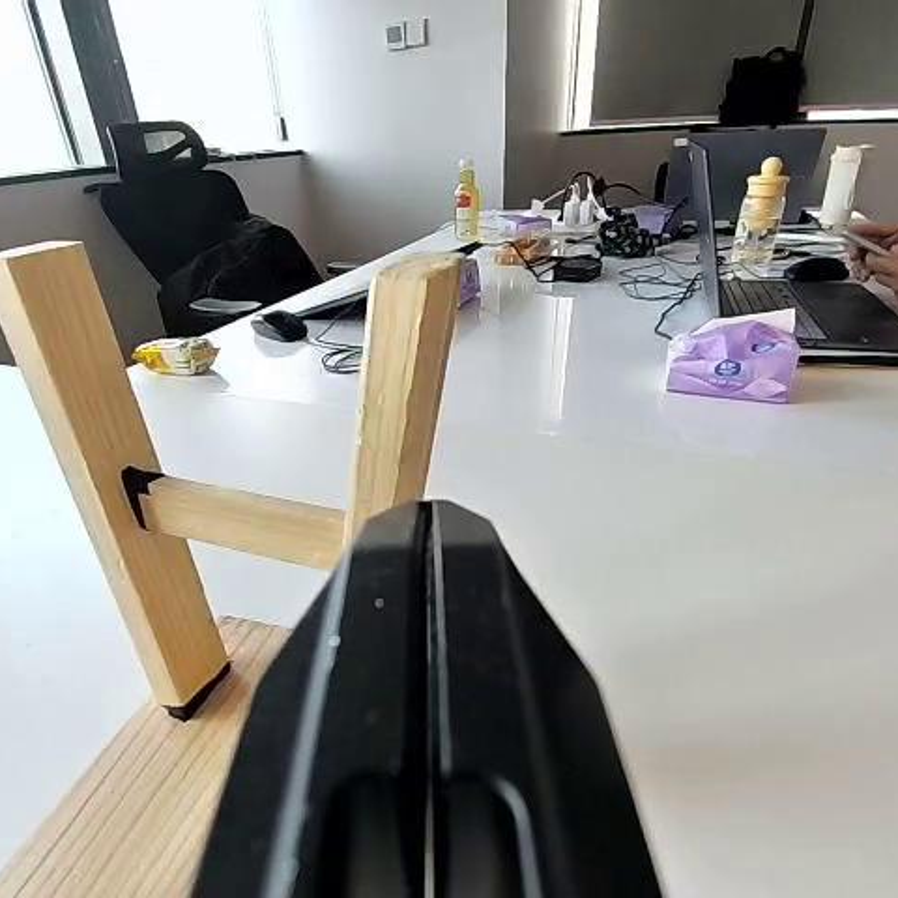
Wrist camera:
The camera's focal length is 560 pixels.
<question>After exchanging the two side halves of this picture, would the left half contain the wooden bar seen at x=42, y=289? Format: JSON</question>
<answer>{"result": "no"}</answer>
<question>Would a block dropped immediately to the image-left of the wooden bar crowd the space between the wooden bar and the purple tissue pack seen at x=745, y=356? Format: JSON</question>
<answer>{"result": "no"}</answer>
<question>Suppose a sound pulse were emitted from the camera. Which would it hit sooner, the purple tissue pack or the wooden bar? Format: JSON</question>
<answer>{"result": "the wooden bar"}</answer>
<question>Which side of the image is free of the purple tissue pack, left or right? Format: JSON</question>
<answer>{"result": "left"}</answer>
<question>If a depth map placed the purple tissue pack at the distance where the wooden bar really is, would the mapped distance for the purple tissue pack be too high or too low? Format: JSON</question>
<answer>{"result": "too low"}</answer>
